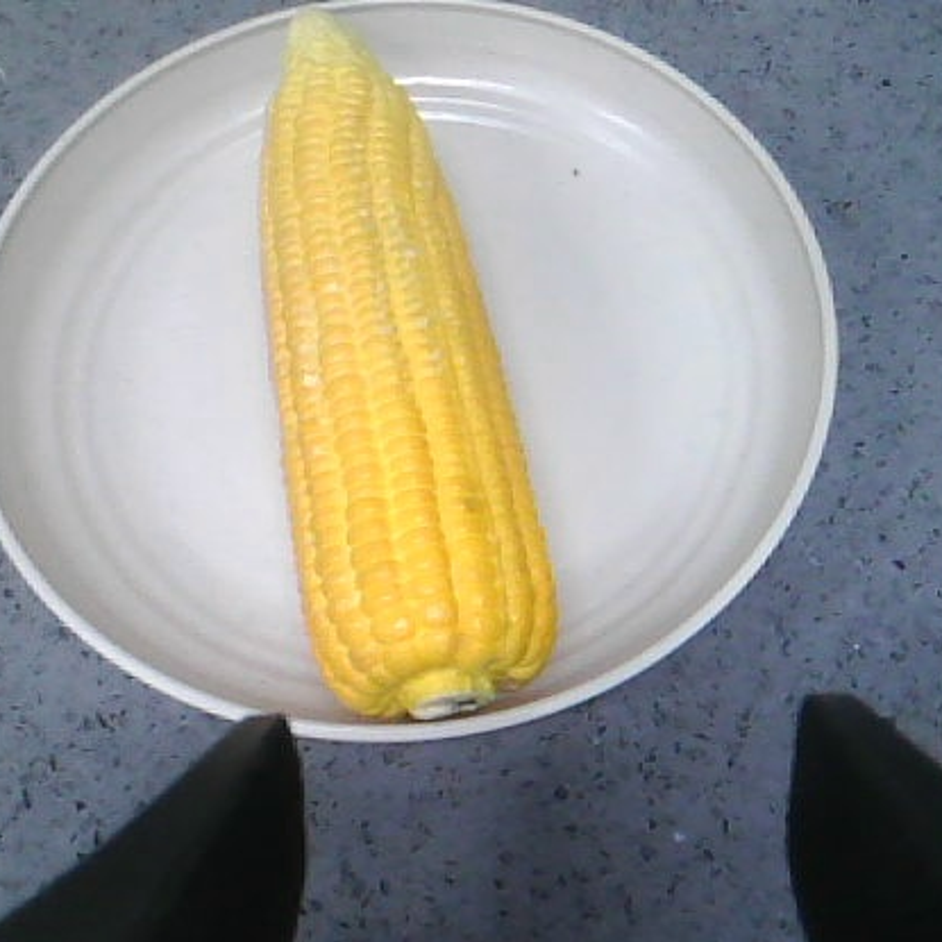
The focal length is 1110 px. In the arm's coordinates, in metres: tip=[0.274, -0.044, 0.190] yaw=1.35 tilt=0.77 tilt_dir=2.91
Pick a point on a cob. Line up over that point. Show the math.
Cob: at (425, 579)
Going straight down, the gripper lands at: (527, 857)
Gap right in the picture ≈ -0.019 m
Gap up in the picture ≈ 0.044 m
Picture right, in the arm's axes = (cos(yaw), sin(yaw)) = (cos(1.35), sin(1.35)) = (0.219, 0.976)
Picture up, in the arm's axes = (-sin(yaw), cos(yaw)) = (-0.976, 0.219)
Move = gap right * picture right + gap up * picture up = -0.019 * (0.219, 0.976) + 0.044 * (-0.976, 0.219) = (-0.047, -0.009) m
New position = tip + move = (0.274, -0.044) + (-0.047, -0.009) = (0.227, -0.053) m
Distance to move = sqrt((-0.047)^2 + (-0.009)^2) = 0.048 m
Lined up before moving (within 0.02 m)? 0.048 >= 0.02, so no
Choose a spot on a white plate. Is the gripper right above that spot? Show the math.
White plate: at (652, 271)
Going straight down, the gripper lands at: (527, 857)
Gap right in the picture ≈ 0.031 m
Gap up in the picture ≈ 0.142 m
Picture right, in the arm's axes = (cos(yaw), sin(yaw)) = (cos(1.35), sin(1.35)) = (0.219, 0.976)
Picture up, in the arm's axes = (-sin(yaw), cos(yaw)) = (-0.976, 0.219)
Move = gap right * picture right + gap up * picture up = 0.031 * (0.219, 0.976) + 0.142 * (-0.976, 0.219) = (-0.132, 0.061) m
New position = tip + move = (0.274, -0.044) + (-0.132, 0.061) = (0.142, 0.017) m
Distance to move = sqrt((-0.132)^2 + 0.061^2) = 0.145 m
Lined up (within 0.02 m)? 0.145 >= 0.02, so no
